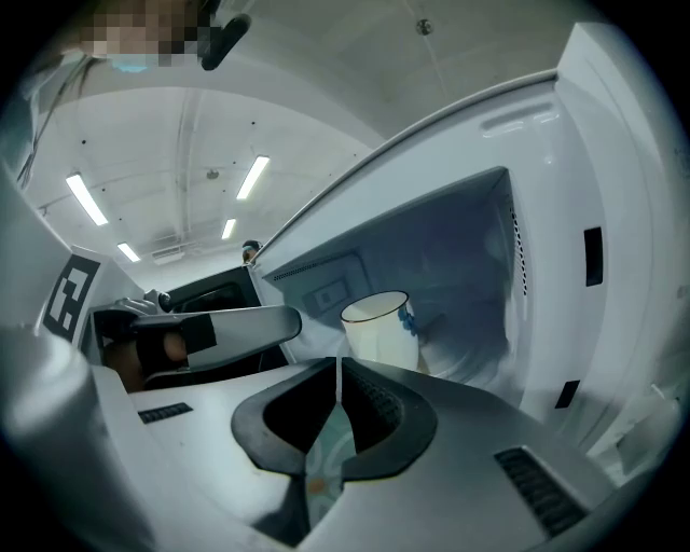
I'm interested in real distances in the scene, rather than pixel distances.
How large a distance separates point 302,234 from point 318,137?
12.865 feet

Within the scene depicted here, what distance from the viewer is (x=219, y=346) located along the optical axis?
0.07m

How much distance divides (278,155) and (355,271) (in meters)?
3.81

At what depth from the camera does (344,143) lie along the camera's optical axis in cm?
324.4

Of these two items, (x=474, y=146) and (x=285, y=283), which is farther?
(x=285, y=283)

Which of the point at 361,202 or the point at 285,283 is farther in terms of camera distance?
the point at 285,283

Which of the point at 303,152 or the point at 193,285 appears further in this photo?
the point at 303,152

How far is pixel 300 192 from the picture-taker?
4462 millimetres

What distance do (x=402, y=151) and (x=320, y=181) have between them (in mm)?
5188

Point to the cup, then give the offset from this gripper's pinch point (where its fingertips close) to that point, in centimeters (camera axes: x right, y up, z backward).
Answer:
(381, 328), offset (3.9, 0.6, -3.2)

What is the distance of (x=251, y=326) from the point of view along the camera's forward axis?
9.0 centimetres

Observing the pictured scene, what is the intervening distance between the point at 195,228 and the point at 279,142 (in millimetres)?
3306

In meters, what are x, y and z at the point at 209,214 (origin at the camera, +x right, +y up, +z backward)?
(-3.570, 1.610, -3.423)

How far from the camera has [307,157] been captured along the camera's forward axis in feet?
10.91

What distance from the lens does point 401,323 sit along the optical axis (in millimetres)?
142

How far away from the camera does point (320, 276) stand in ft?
1.10

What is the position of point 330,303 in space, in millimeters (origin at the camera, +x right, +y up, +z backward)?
(-32, -63, -354)

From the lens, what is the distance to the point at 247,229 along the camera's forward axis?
4700 millimetres
